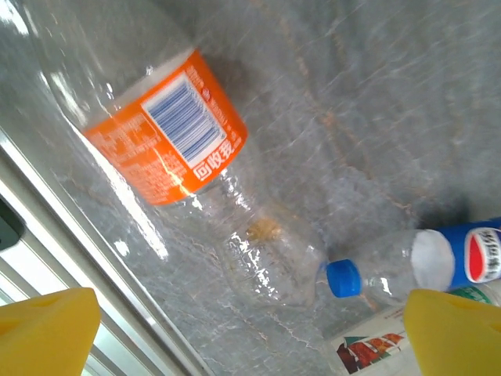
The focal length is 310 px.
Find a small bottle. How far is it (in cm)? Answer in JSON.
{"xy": [127, 77], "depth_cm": 13.1}
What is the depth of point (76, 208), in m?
0.21
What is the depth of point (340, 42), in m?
0.20
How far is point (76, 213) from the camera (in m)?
0.21
